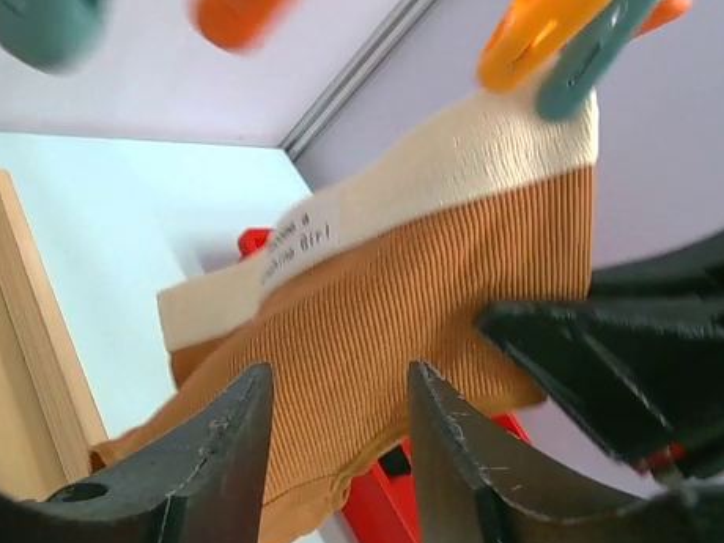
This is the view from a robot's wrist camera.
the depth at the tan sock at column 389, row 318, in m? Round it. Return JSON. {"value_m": 0.21}
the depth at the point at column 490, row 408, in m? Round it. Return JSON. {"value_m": 0.23}
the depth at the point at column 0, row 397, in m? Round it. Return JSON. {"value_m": 0.43}
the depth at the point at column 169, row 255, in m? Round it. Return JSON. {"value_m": 0.64}
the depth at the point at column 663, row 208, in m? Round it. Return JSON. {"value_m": 0.72}
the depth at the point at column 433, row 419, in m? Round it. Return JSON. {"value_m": 0.11}
